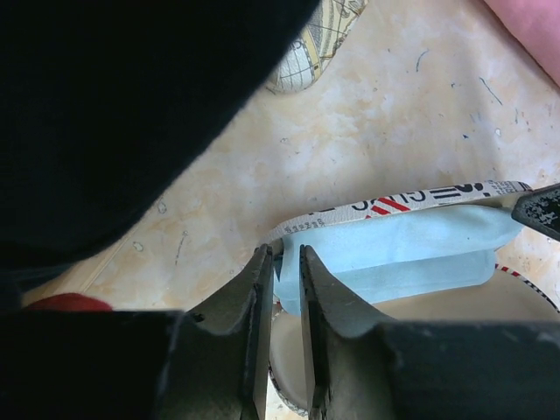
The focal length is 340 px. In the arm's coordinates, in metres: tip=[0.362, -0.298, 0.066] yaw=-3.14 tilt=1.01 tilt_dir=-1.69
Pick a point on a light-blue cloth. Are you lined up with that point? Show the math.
Light-blue cloth: at (432, 249)
Where the gripper would land if lowered vertically: (282, 254)
Offset right in the picture ≈ 0.085 m
Offset up in the picture ≈ 0.002 m
Picture right, in the arm's axes = (cos(yaw), sin(yaw)) = (cos(-3.14), sin(-3.14)) = (-1.000, -0.002)
Picture up, in the arm's axes = (-sin(yaw), cos(yaw)) = (0.002, -1.000)
Move = offset right × picture right + offset up × picture up = 0.085 × (-1.000, -0.002) + 0.002 × (0.002, -1.000) = (-0.085, -0.002) m
Goal = tip + move = (0.362, -0.298) + (-0.085, -0.002) = (0.277, -0.300) m
Distance to move = √((-0.085)² + (-0.002)²) = 0.085 m
Lined up (within 0.02 m)? 0.085 ≥ 0.02, so no
